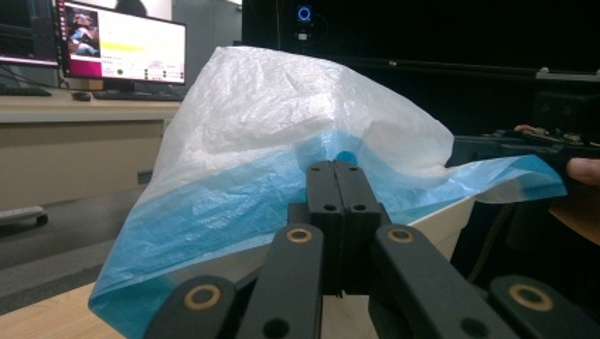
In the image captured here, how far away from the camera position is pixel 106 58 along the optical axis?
1.543 m

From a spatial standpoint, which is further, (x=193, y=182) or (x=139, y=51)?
(x=139, y=51)

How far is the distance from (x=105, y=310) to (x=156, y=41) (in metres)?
1.888

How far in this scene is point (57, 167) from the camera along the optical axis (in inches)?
48.82

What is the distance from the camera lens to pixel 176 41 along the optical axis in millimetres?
1732

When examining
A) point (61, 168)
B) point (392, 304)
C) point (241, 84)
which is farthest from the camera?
point (61, 168)

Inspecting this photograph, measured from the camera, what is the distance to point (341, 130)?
0.148 m

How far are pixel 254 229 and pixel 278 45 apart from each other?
4.894 feet

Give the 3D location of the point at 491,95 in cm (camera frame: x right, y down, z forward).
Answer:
(64.1, -24.9, 102.7)

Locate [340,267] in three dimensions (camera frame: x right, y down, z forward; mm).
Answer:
(11, 27, 84)

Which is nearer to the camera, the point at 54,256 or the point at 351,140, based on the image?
the point at 351,140

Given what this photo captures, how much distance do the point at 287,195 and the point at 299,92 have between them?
6.9 centimetres

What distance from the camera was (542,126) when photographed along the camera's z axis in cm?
27.5

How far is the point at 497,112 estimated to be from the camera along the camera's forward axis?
1024mm

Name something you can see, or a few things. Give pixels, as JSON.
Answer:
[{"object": "film", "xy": [269, 120]}]

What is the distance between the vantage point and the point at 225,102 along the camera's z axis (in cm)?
16.5

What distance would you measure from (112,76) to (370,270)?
187.0cm

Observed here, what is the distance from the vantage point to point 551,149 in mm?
246
